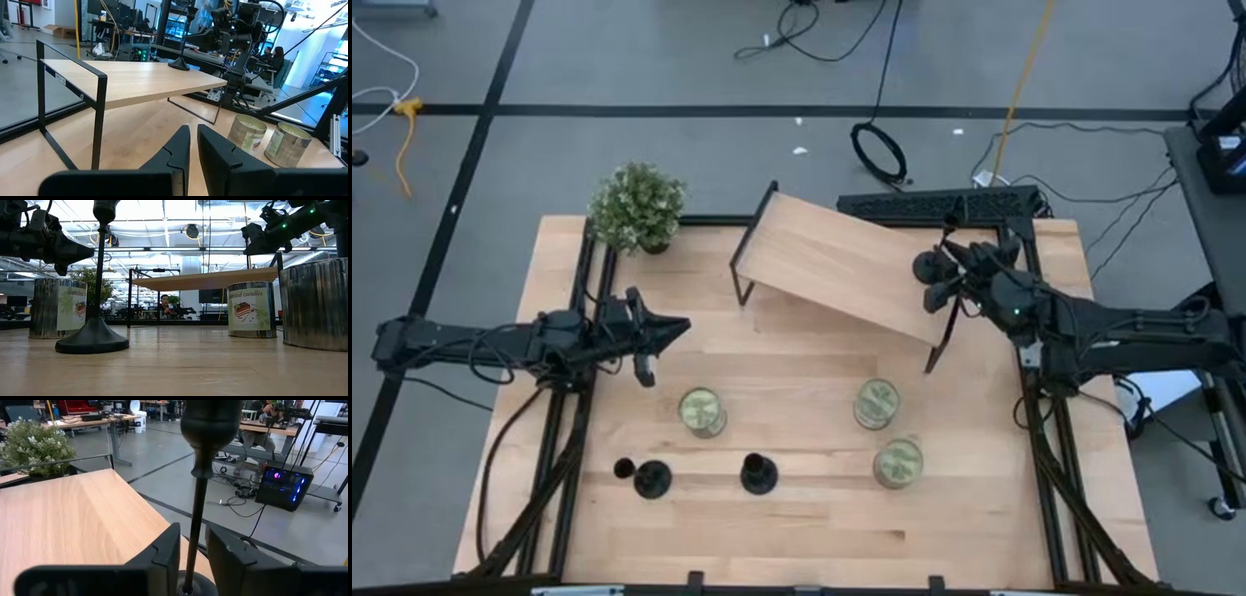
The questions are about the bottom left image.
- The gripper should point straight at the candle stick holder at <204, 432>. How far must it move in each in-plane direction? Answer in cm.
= right by 0.2; up by 5.6
